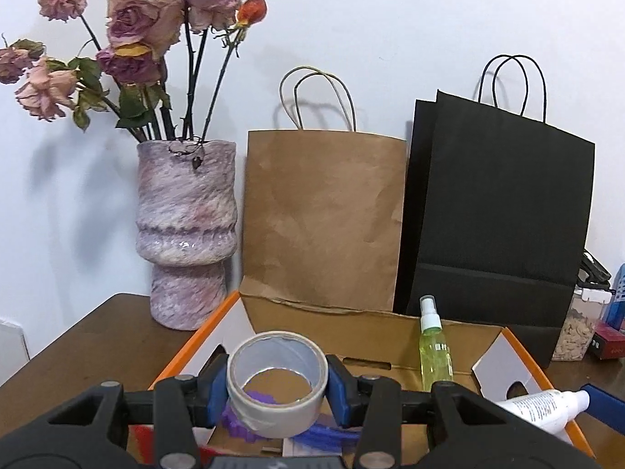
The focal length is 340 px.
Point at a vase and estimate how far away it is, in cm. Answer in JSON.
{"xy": [188, 208], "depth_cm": 36.8}
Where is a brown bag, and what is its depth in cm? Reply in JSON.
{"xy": [325, 196], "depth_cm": 40.4}
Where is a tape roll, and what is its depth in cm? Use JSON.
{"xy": [271, 350], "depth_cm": 15.1}
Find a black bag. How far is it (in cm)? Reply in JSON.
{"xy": [499, 185], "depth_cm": 32.5}
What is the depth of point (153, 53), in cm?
25.4
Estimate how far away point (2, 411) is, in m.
0.236
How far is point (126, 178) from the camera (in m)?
0.496
